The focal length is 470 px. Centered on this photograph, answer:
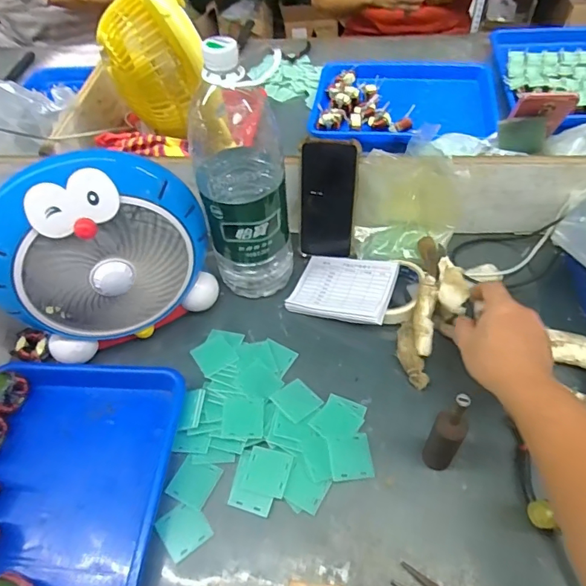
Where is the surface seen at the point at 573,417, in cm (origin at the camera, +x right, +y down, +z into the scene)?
(21.1, 9.4, 35.2)

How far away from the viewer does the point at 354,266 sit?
0.645 meters

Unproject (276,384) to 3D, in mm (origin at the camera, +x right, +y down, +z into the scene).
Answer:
(-19, 110, 565)

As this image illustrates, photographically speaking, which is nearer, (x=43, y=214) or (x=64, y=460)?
(x=43, y=214)

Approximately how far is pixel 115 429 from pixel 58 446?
0.205ft

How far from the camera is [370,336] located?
0.598m

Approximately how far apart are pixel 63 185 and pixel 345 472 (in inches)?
16.02

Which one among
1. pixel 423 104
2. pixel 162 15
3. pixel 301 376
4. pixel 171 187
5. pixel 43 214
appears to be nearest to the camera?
pixel 43 214

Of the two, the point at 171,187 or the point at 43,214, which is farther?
the point at 171,187

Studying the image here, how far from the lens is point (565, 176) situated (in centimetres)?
60.2

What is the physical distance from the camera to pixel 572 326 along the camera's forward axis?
59.7 centimetres

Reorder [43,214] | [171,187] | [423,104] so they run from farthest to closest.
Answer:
[423,104]
[171,187]
[43,214]

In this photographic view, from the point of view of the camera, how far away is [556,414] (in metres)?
0.361

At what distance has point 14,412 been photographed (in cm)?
56.0

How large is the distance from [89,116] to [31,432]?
51.1 cm

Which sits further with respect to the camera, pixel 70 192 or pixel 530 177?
pixel 530 177

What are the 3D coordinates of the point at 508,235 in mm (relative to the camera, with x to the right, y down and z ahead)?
(322, -85, 696)

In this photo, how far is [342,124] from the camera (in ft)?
2.836

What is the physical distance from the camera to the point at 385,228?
0.676 meters

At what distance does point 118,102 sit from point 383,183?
1.874ft

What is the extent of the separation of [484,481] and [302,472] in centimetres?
18.8

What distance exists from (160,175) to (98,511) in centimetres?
36.2

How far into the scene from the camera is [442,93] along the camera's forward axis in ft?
3.113
